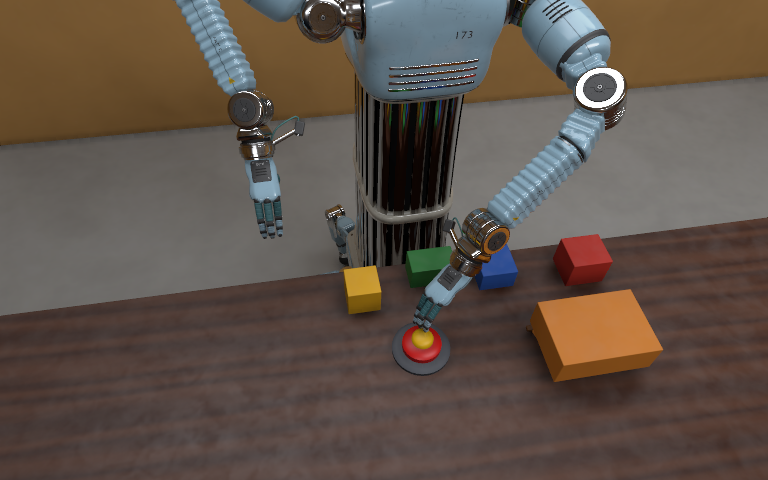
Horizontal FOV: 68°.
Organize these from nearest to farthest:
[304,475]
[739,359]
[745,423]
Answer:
[304,475] < [745,423] < [739,359]

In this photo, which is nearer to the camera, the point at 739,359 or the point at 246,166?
the point at 246,166

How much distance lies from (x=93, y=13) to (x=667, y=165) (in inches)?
100.64

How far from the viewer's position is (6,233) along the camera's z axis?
90.40 inches

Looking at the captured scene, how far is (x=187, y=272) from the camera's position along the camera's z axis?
2203mm

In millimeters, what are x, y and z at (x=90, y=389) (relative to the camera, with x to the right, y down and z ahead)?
(-564, 287, 1098)

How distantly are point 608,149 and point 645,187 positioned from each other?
0.890 ft

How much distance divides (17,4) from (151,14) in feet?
1.55

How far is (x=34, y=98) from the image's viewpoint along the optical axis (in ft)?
8.09

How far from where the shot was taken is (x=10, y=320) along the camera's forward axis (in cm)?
118.7

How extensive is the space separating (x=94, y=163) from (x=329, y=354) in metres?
1.93

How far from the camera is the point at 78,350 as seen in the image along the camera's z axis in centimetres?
114.9

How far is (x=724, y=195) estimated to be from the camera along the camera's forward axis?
8.393ft

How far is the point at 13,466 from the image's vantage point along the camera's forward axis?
1.00 metres

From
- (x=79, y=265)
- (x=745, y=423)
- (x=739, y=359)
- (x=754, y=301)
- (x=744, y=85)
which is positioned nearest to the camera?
(x=745, y=423)

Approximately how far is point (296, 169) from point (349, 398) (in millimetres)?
1636

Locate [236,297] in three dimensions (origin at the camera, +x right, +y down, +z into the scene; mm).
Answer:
(-320, 125, 1240)

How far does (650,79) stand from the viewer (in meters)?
3.02

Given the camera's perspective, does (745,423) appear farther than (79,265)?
No

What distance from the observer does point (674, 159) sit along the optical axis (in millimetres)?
2700

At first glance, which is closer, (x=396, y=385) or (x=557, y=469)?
(x=557, y=469)

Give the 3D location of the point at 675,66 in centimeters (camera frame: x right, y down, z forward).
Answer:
(151.9, -90.4, 297.9)

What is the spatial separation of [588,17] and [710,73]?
2468mm
